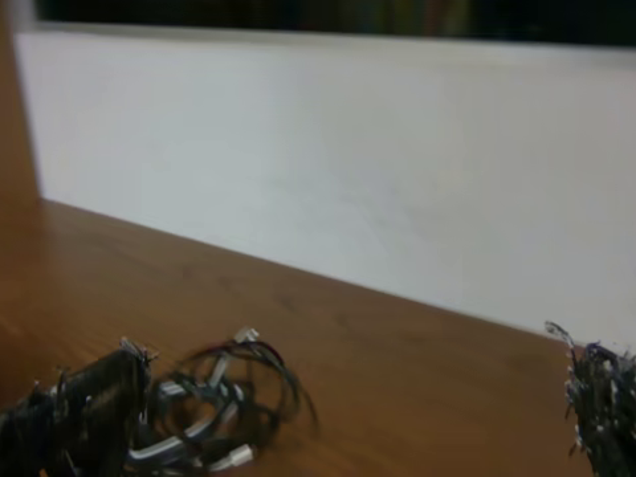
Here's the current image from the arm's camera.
Next: the spot at (272, 415) or the spot at (388, 102), which is closer to the camera? Answer: The spot at (272, 415).
How big is the depth gap between the spot at (72, 129) and the pale wall at (391, 172)? No need to be exact. Answer: 29 centimeters.
the depth at the spot at (117, 289)? No need to be exact. Answer: 66 centimeters.
distance from the spot at (187, 288) to the pale wall at (391, 172)? No need to be exact. Answer: 35 centimeters.
If I drew a straight line from the spot at (574, 25) to the spot at (117, 289), how long would it be? No need to be exact. Answer: 73 centimeters.
Which is nearer to the camera, would you say: the spot at (449, 137) or the spot at (187, 288)? Answer: The spot at (449, 137).
depth of the spot at (574, 25)
No need to be exact. Answer: 53 centimeters.
